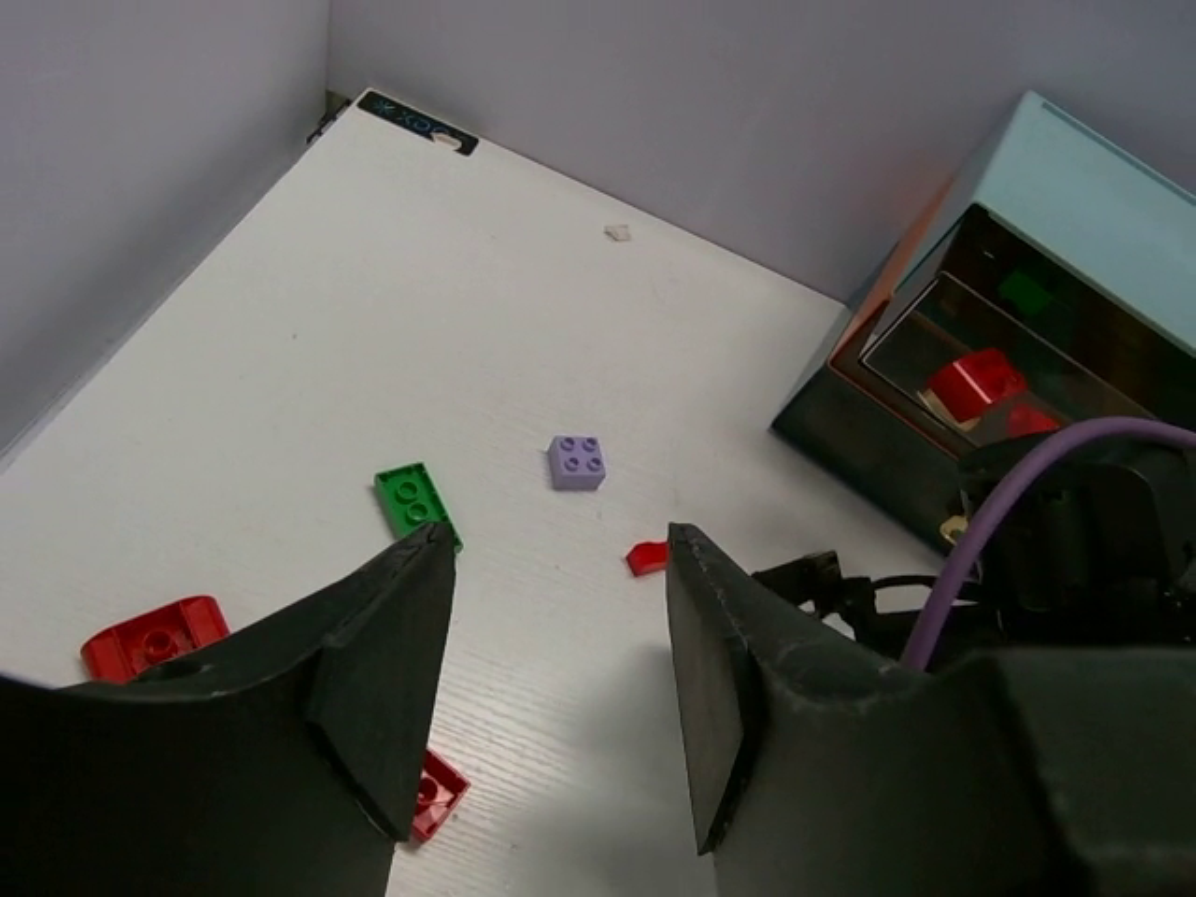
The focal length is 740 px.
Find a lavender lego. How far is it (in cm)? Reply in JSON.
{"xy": [574, 456], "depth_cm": 49.4}
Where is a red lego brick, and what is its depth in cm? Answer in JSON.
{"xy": [189, 625], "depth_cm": 36.1}
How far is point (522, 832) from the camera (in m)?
0.375
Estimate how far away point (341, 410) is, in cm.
48.0
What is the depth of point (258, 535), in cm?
41.7
